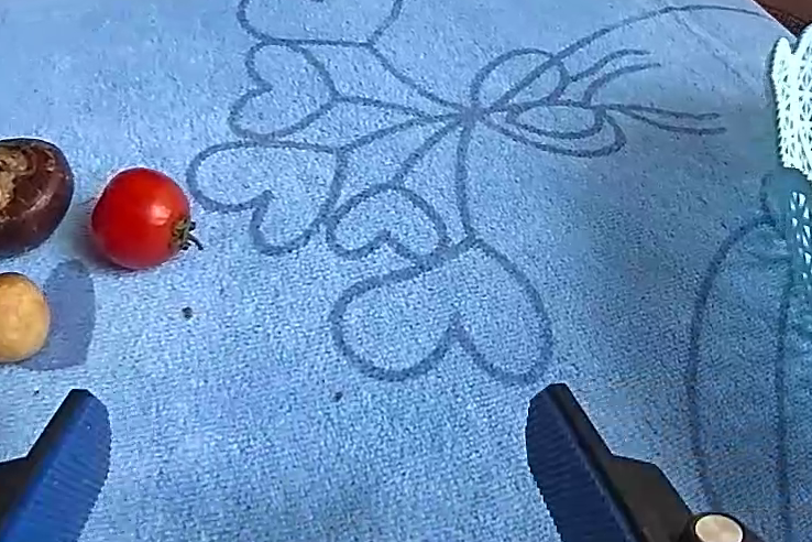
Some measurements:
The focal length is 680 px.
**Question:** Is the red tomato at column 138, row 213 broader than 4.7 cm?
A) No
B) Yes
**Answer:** A

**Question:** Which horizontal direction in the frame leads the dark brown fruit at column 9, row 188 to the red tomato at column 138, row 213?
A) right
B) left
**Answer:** A

